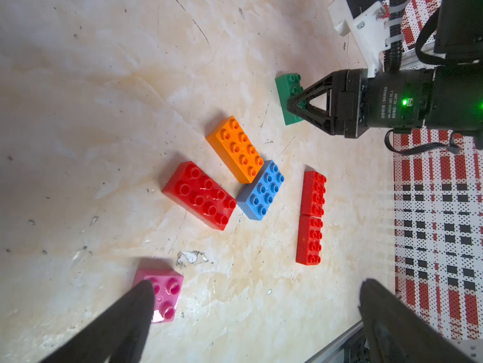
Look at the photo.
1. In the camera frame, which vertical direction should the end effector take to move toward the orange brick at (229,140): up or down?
Up.
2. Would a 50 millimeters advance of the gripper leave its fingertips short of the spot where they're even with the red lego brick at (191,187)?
Yep.
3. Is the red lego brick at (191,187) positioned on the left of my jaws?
Yep.
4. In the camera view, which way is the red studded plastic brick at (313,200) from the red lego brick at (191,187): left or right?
Right.
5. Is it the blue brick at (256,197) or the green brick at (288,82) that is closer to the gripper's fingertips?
The blue brick.
